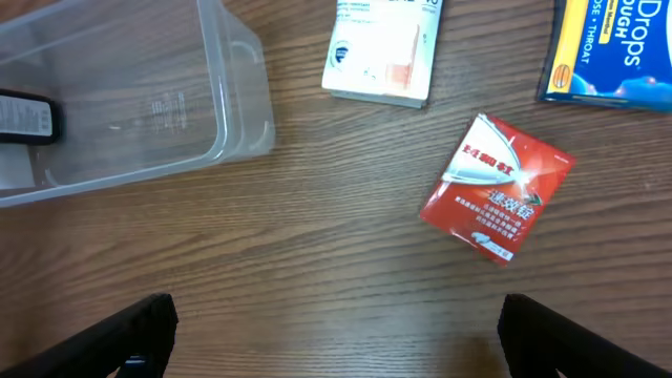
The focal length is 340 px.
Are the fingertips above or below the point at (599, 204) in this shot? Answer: Below.
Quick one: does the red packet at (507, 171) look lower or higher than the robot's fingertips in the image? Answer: Higher.
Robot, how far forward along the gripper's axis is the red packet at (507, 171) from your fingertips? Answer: 15 centimetres.
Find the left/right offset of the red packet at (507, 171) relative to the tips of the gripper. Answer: 12 centimetres to the right.
